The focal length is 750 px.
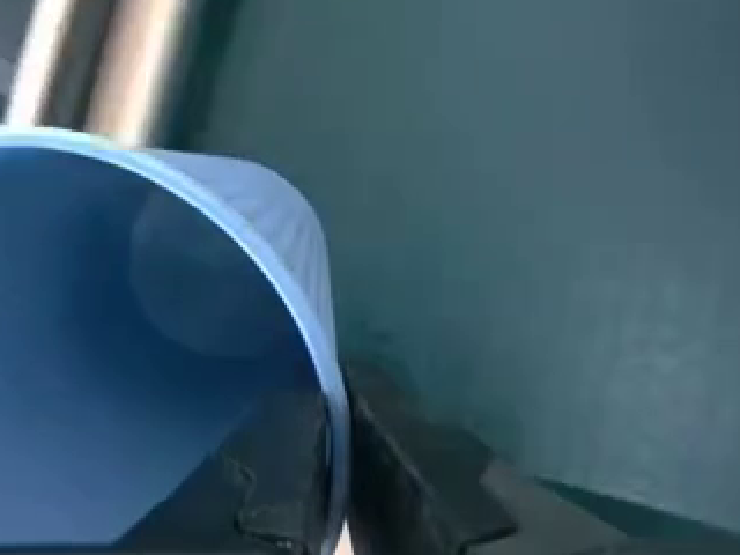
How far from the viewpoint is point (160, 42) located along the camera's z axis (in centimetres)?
31.1

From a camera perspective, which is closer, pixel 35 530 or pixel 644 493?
pixel 35 530

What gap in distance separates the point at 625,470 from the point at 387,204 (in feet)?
0.415

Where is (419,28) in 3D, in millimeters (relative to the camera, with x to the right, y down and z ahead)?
(19, -101, 309)

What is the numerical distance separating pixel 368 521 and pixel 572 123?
0.240m

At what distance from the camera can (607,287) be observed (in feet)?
0.940

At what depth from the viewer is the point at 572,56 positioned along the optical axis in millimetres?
302

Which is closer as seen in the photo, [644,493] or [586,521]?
[586,521]

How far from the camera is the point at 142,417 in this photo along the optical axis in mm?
165

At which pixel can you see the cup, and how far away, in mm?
[38, 345], 150 mm

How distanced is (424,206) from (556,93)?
2.64 inches

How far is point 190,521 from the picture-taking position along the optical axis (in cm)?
6.0

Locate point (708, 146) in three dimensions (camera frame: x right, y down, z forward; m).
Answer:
(0.122, -0.048, 0.291)

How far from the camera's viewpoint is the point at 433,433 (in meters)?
0.082

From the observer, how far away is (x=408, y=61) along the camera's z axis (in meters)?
0.307

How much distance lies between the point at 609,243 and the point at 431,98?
8.8cm

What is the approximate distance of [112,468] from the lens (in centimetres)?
14.8

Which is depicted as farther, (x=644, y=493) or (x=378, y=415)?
(x=644, y=493)
